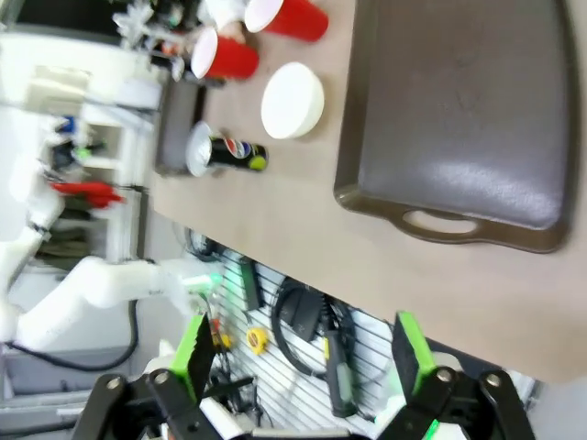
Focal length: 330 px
The camera is separated from the can seen at x=229, y=153 by 0.5 metres.
The camera is separated from point x=27, y=97 by 2.7 metres.
The camera is separated from point x=83, y=194 by 3.2 metres.
The camera is separated from point x=199, y=49 by 0.6 metres.
The camera is separated from point x=457, y=66 by 0.3 metres.
The camera is separated from point x=270, y=120 by 0.5 metres.
Point x=27, y=389 is at a depth of 3.0 metres.
